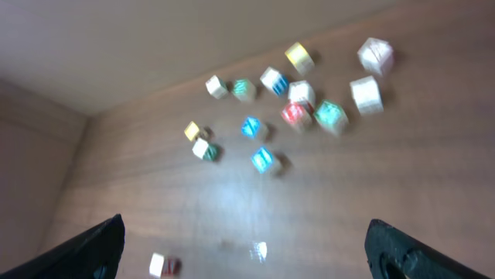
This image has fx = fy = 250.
**Passing an item from the spot of the blue-bordered cube at (274, 80) to the spot of the white cube at (375, 53), which image direction does it move: left or right?**
Right.

**If you edit the photo so the blue-bordered cube at (274, 80) and the white cube at (375, 53) trade places, would the white cube at (375, 53) then be on the right or left of the blue-bordered cube at (274, 80)?**
Left.

